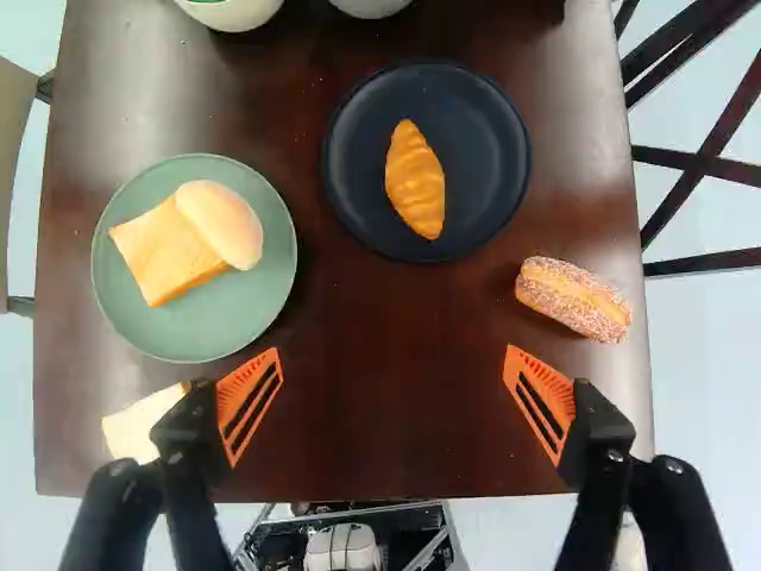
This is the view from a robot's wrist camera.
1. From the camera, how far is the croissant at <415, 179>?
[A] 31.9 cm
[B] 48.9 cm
A
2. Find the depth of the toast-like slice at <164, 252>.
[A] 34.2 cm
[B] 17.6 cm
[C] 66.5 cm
A
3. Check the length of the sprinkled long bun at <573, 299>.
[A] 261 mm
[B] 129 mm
B
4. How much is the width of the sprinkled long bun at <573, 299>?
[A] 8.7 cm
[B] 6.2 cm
B
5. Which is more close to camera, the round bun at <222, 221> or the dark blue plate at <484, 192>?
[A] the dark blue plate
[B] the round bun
B
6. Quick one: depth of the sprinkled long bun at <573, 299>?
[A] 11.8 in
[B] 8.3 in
A
